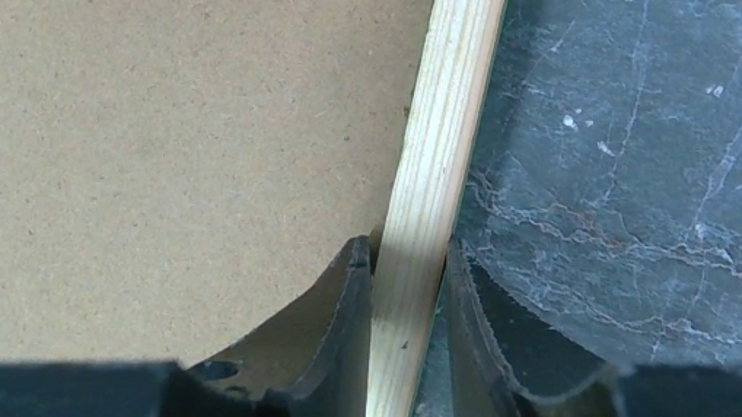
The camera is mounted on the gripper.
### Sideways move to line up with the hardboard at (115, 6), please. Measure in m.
0.075 m left

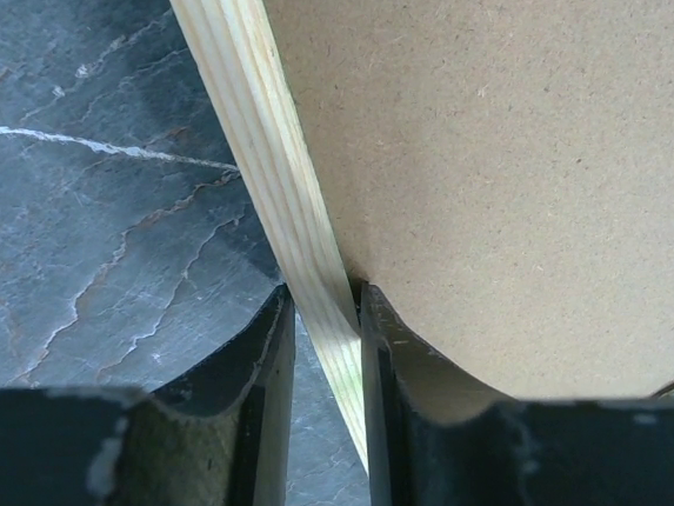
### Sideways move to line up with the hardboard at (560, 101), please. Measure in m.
0.063 m right

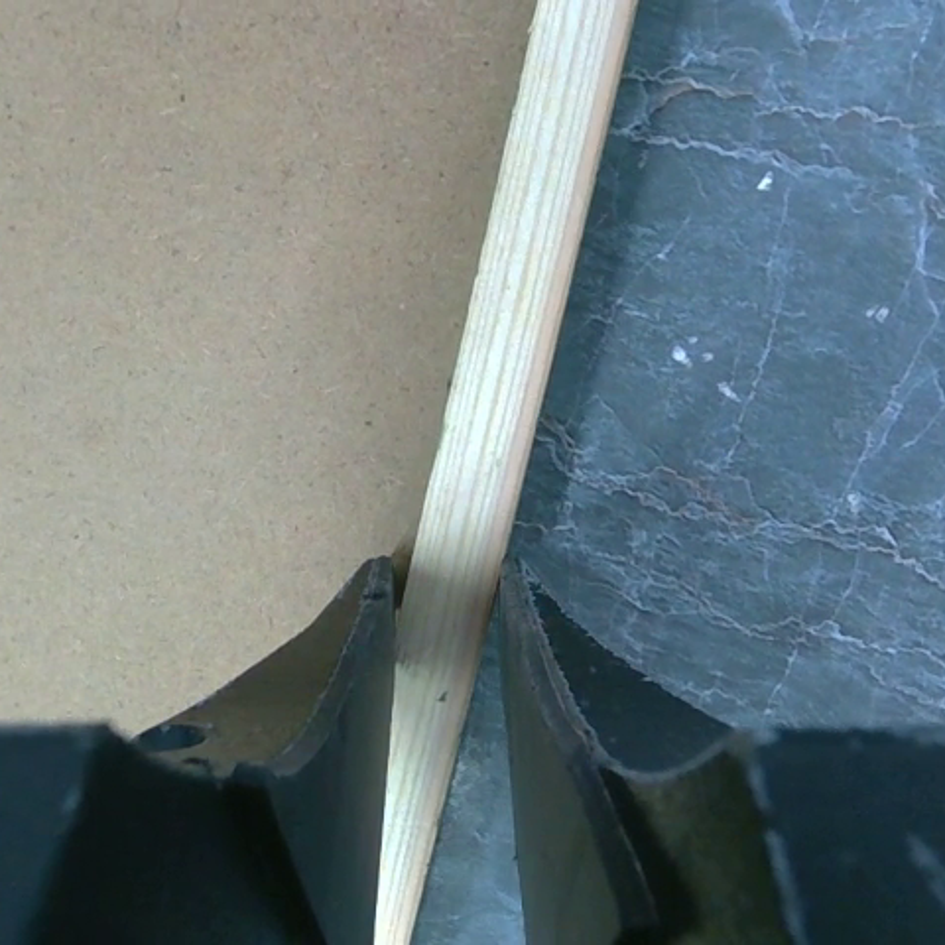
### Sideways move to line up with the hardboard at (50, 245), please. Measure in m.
0.073 m left

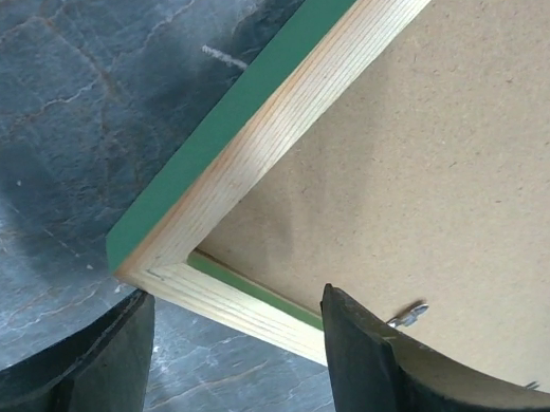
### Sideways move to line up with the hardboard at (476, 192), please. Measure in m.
0.095 m right

